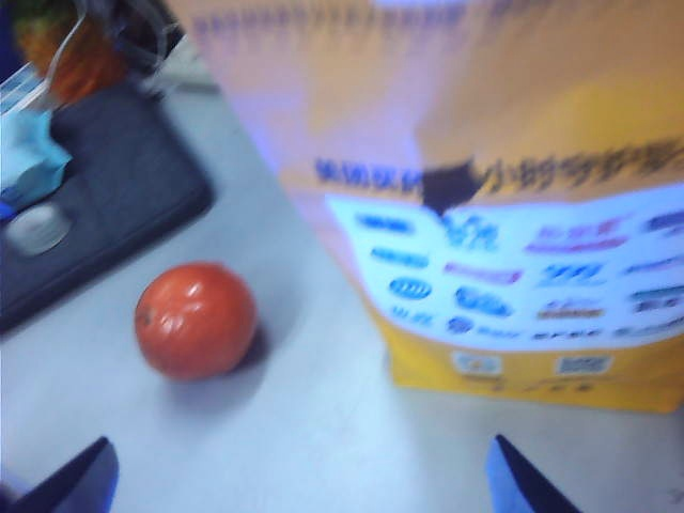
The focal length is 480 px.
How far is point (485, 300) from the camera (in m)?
0.165
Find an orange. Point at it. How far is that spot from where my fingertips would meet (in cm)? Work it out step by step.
Where the fingertips would meet: pixel (302, 444), depth ≈ 9.6 cm
Orange: pixel (195, 322), depth ≈ 29.4 cm
Ahead = object depth − fingertip depth = 29.4 − 9.6 = 19.8 cm
Right of the fingertips ≈ -8.4 cm
Down from the fingertips ≈ 0.4 cm
Distance = √(ahead² + right² + down²) = √(19.8² + (-8.4)² + 0.4²) = 21.5 cm
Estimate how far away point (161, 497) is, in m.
0.300
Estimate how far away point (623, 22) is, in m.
0.084
